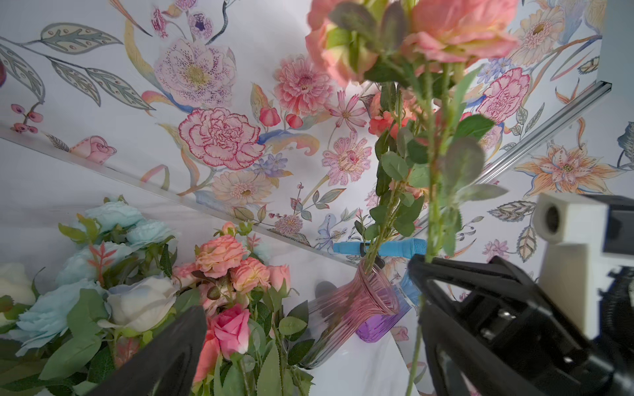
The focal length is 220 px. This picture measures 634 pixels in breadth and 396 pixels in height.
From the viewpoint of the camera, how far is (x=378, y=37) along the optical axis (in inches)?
6.43

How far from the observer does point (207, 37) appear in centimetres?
34.7

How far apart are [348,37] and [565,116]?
93.5cm

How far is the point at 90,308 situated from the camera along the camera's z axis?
0.681ft

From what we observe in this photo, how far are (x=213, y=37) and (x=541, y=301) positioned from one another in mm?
480

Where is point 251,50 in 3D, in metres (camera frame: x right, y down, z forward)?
(-0.105, -0.225, 0.373)

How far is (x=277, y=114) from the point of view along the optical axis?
0.45m

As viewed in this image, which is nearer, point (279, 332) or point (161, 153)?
point (279, 332)

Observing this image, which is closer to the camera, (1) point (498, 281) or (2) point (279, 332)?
(1) point (498, 281)

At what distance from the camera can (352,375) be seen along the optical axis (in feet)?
1.67

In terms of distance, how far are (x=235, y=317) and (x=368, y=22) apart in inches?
12.95

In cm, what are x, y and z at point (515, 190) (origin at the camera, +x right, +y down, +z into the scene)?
(66.6, -0.9, 73.4)

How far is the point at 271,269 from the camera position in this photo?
16.48 inches

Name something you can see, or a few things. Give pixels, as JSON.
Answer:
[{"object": "stem", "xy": [418, 339]}]

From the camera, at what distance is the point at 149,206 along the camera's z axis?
409 millimetres

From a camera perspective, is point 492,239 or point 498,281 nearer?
point 498,281

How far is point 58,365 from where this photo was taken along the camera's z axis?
19.5 centimetres

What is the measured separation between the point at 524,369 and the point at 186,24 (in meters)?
0.52
